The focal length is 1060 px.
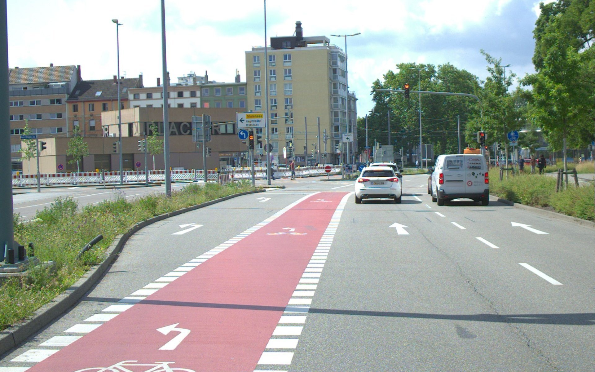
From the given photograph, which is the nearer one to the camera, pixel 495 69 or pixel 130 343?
pixel 130 343

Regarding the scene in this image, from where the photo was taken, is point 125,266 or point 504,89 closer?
point 125,266

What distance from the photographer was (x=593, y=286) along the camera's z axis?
512 inches

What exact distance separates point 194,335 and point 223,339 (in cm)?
40

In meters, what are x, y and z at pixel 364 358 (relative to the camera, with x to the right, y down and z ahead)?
(0.54, 1.36, 8.28)

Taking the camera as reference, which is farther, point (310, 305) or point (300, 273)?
point (300, 273)

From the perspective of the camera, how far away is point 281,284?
44.0 feet

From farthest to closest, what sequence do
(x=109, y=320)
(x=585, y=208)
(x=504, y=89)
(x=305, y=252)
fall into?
(x=504, y=89) → (x=585, y=208) → (x=305, y=252) → (x=109, y=320)

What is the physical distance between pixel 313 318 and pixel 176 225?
16.5m

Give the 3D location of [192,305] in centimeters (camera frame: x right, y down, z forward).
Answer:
(-112, 133, 1158)

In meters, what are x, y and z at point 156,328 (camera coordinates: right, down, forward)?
(-1.28, 1.33, 9.73)

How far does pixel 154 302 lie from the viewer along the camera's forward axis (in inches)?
460

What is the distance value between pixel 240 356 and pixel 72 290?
12.1ft

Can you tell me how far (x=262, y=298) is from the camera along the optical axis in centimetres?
1199

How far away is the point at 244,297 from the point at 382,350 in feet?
12.3

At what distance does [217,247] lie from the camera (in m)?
19.4

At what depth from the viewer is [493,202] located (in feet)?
126

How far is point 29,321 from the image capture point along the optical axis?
31.2 feet

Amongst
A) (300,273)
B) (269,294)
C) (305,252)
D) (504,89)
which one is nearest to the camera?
(269,294)

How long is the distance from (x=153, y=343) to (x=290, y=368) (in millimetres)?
1561

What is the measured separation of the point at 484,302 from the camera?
1170cm

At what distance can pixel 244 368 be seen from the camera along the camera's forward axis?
791cm

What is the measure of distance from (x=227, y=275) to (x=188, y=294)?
2167 millimetres
